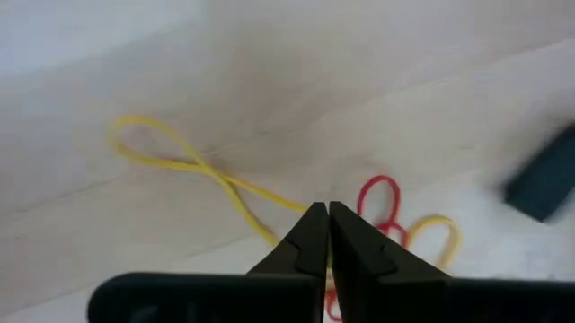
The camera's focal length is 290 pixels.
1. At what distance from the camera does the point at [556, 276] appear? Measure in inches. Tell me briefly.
In camera coordinates, the point at [556, 276] has a depth of 7.1 in.
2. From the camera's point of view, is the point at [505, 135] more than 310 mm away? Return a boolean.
False
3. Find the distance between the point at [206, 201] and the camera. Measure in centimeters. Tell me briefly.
The distance from the camera to the point at [206, 201] is 12.9 cm.
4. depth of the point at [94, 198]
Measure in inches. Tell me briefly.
From where the picture was taken, the point at [94, 198] is about 4.8 in away.
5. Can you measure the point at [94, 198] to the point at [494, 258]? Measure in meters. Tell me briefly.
Measured in 3D, the distance from the point at [94, 198] to the point at [494, 258] is 0.210 m.
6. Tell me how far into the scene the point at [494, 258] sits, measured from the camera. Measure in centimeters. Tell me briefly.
The distance from the camera to the point at [494, 258] is 16.7 cm.
